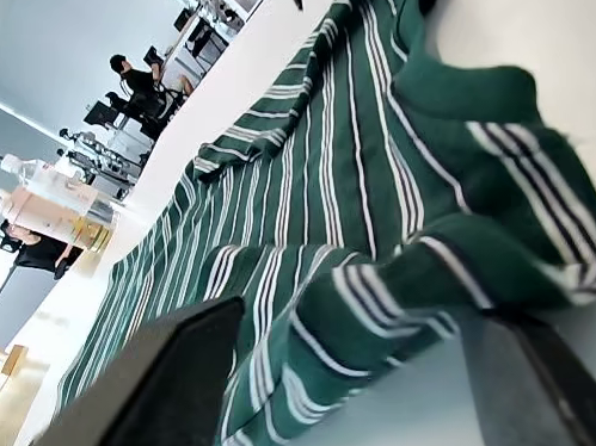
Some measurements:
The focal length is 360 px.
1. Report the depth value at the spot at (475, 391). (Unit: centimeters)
about 7.3 centimeters
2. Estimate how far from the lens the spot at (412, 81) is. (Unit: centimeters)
about 16.7 centimeters
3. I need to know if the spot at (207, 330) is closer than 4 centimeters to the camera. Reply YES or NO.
NO
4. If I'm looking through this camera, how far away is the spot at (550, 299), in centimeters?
about 6.8 centimeters
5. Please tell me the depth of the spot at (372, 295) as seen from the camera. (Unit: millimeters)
about 78 millimeters
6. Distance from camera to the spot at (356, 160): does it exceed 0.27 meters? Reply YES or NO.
NO
